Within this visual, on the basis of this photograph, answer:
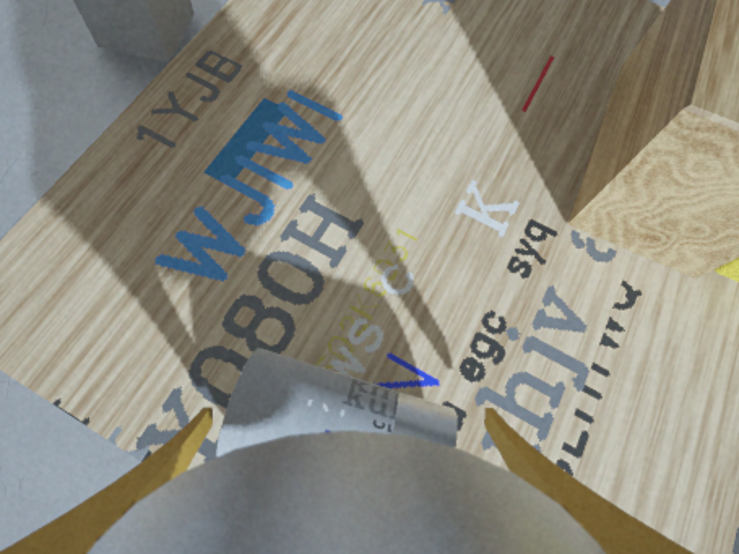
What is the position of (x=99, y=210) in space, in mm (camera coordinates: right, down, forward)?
(-101, -25, 186)

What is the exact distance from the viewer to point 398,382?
0.17 m

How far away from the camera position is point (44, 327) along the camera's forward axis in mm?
169

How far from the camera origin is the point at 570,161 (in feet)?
0.69

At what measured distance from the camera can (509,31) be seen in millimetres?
235

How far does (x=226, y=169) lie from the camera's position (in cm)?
19.6

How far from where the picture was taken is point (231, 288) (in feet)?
0.59

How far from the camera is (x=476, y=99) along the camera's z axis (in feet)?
0.72

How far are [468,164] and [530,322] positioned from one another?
0.222ft

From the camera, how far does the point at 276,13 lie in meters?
0.23

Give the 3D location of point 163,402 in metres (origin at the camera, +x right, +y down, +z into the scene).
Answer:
(-0.067, 0.040, 0.165)

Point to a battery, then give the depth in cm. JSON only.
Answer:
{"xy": [322, 405], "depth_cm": 13.7}

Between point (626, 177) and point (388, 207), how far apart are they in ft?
0.27
